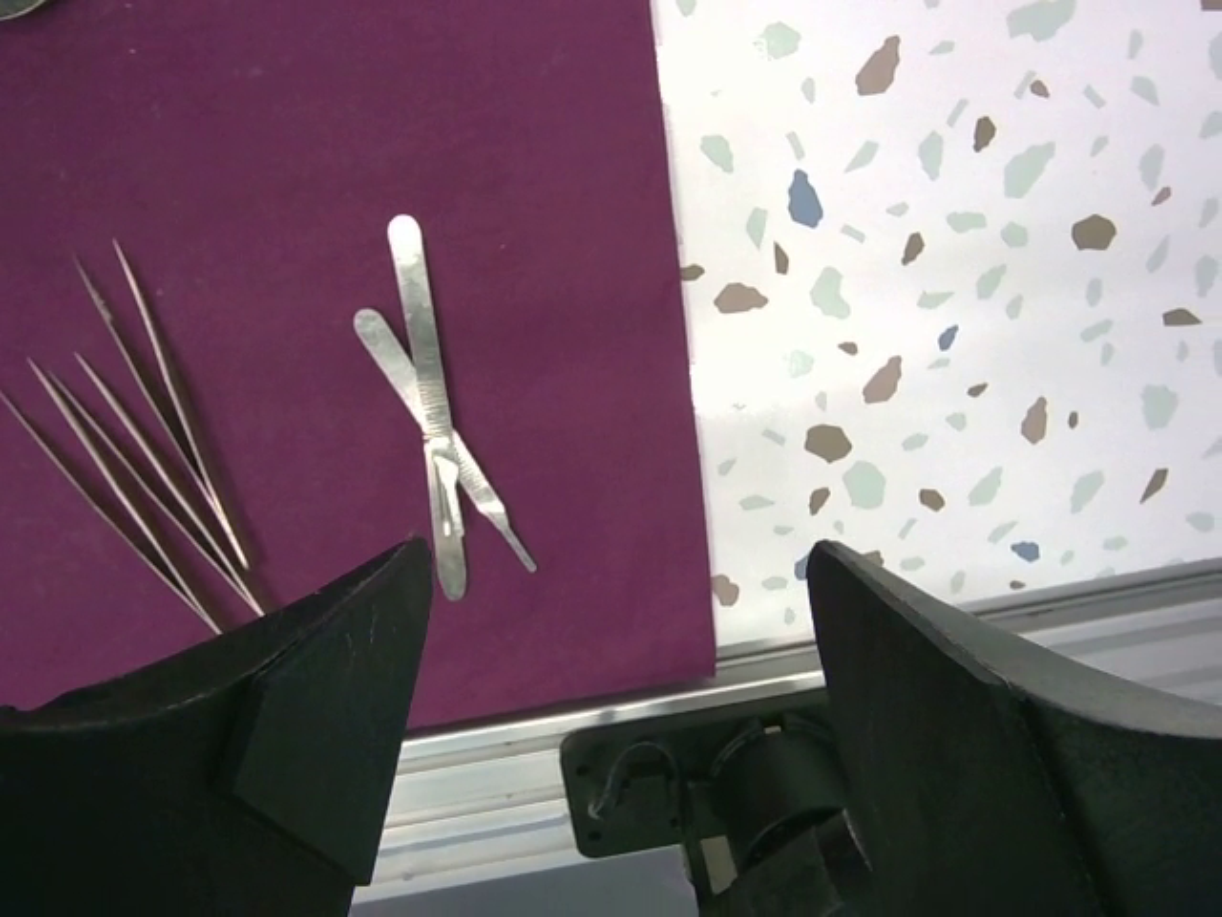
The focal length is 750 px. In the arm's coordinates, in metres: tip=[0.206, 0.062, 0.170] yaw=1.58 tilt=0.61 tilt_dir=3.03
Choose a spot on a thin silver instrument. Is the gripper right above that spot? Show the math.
Thin silver instrument: at (405, 237)
Going straight down, the gripper lands at: (590, 409)
Error right in the picture ~ -0.066 m
Error up in the picture ~ 0.066 m
Picture right, in the arm's axes = (cos(yaw), sin(yaw)) = (cos(1.58), sin(1.58)) = (-0.009, 1.000)
Picture up, in the arm's axes = (-sin(yaw), cos(yaw)) = (-1.000, -0.009)
Move = error right * picture right + error up * picture up = -0.066 * (-0.009, 1.000) + 0.066 * (-1.000, -0.009) = (-0.065, -0.067) m
Target = tip + move = (0.206, 0.062) + (-0.065, -0.067) = (0.141, -0.005) m
Length of the move = sqrt((-0.065)**2 + (-0.067)**2) = 0.093 m
Lined up (within 0.02 m)? 0.093 >= 0.02, so no
